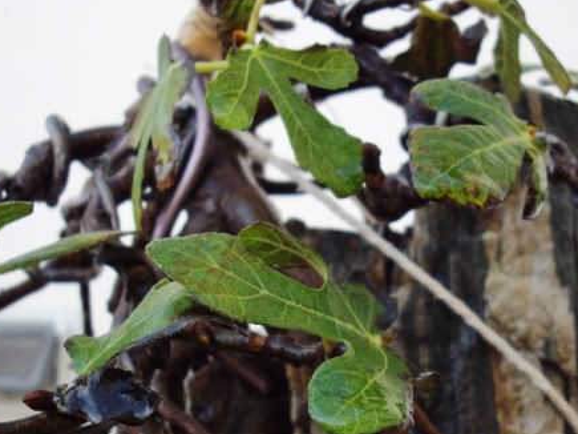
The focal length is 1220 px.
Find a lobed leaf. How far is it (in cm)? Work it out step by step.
Location: (307, 309)
Edges: (195, 234), (408, 413)
Size in pixels = sqrt((408 - 195)**2 + (413 - 234)**2) = 278 px
Real size ~ 6.7 cm
Depth = focal length * real size / size in pixels = 1220 * 6.7 / 278 = 29.4 cm
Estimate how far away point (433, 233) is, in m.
0.404
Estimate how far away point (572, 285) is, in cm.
40.3
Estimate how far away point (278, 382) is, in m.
0.405
